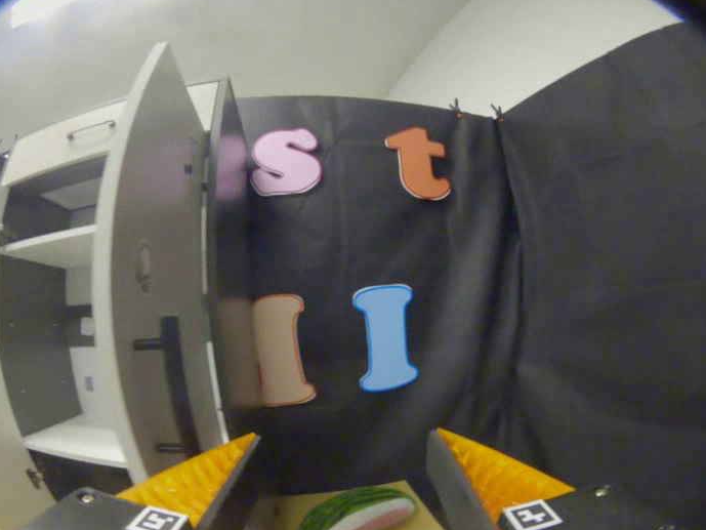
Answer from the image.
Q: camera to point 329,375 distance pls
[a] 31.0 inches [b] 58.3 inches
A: a
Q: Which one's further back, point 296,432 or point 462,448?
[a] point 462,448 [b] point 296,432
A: b
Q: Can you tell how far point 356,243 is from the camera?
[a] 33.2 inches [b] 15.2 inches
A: a
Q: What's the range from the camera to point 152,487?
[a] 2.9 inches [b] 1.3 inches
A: a
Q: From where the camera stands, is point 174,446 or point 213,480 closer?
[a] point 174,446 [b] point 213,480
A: b
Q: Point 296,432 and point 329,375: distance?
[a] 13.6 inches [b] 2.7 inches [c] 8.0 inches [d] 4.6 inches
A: c
